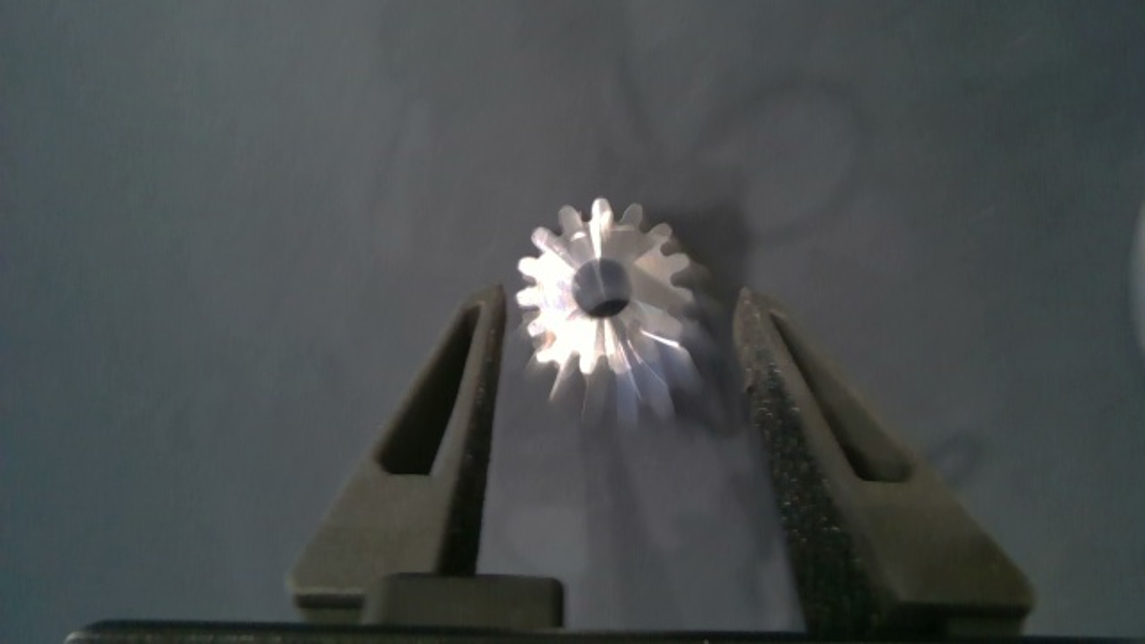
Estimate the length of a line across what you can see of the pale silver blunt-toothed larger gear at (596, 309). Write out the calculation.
Physical size ≈ 4.8 cm
Opposite edges: (525, 313), (691, 305)
Size in pixels = √((691 − 525)² + (313 − 305)²) = 166 px
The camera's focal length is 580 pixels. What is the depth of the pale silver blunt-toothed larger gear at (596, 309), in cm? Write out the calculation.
Depth = focal length × physical size / size in pixels = 580 × 4.8 / 166 = 16.8 cm
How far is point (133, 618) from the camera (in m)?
0.24
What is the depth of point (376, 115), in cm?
19.9
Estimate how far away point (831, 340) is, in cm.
19.2
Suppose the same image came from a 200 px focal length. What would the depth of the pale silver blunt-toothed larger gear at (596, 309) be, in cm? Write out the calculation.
Depth = focal length × physical size / size in pixels = 200 × 4.8 / 166 = 5.8 cm
